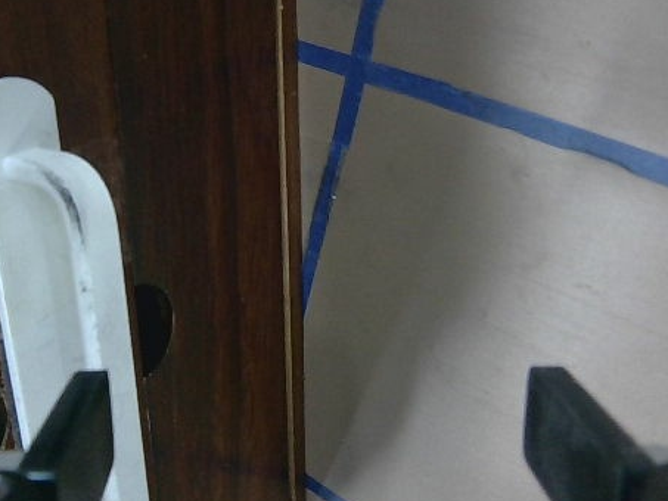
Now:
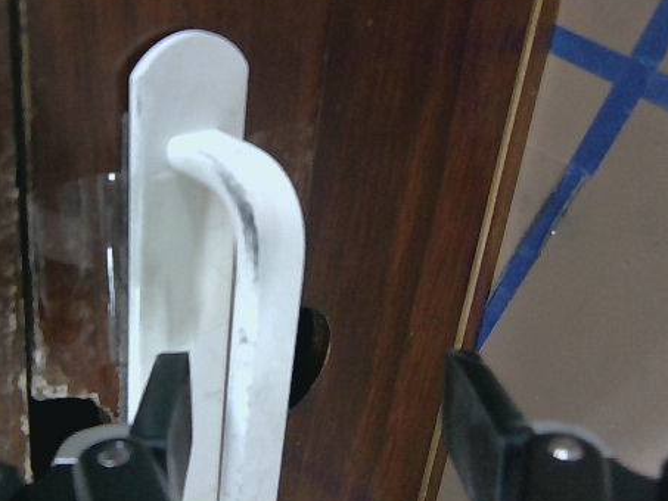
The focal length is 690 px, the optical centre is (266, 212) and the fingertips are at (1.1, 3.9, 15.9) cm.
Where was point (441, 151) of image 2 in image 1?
[229, 147]
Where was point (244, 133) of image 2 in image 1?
[61, 148]
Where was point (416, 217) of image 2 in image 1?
[222, 202]
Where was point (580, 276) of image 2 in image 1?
[360, 225]
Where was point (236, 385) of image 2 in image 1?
[86, 329]
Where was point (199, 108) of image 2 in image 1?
[22, 133]
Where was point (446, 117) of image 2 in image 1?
[226, 121]
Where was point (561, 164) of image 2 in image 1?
[326, 143]
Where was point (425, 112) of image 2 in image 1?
[208, 119]
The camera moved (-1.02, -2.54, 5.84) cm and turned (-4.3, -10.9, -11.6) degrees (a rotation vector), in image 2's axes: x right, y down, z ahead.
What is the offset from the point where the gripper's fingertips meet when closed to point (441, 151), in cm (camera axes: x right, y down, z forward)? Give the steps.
Same point in image 1: (229, 147)
Lens distortion: small
With the camera's turn undone = (229, 147) rotated by (4.3, 10.9, 11.6) degrees = (380, 101)
Disparity in x = 380 - 441 = -61 px
Pixels from centre = 380 - 266 = 114 px
Depth = (focal length * move right - pixels from centre * move ahead) / disparity = (690 * (-1.02) - 114 * 5.84) / (-61) = (-703.8 - 665.76) / (-61) = -1369.56 / (-61) = 22.5 cm
Right of the camera = (x - centre x) * depth / focal length = (441 - 266) * 22.5 / 690 = 5.7 cm
Down from the camera = (y - centre y) * depth / focal length = (151 - 212) * 22.5 / 690 = -2.0 cm
From the fingertips = (right, down, depth) - fingertips = (5.7, -2.0, 22.5) - (1.1, 3.9, 15.9) = (4.6, -5.9, 6.6) cm
Would closing now pinch that exact spot? no
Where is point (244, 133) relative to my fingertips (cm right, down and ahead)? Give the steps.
Same point in image 1: (61, 148)
Lens distortion: small
With the camera's turn undone = (61, 148) rotated by (4.3, 10.9, 11.6) degrees = (217, 73)
Disparity in y = 73 - 133 = -60 px
Pixels from centre = 73 - 212 = -139 px
Depth = (focal length * move down - pixels from centre * move ahead) / disparity = (690 * (-2.54) - (-139) * 5.84) / (-60) = (-1752.6 - (-811.76)) / (-60) = -940.84 / (-60) = 15.7 cm
Right of the camera = (x - centre x) * depth / focal length = (244 - 266) * 15.7 / 690 = -0.5 cm
Down from the camera = (y - centre y) * depth / focal length = (133 - 212) * 15.7 / 690 = -1.8 cm
From the fingertips = (right, down, depth) - fingertips = (-0.5, -1.8, 15.7) - (1.1, 3.9, 15.9) = (-1.6, -5.7, -0.2) cm
Would closing now pinch that exact spot? no
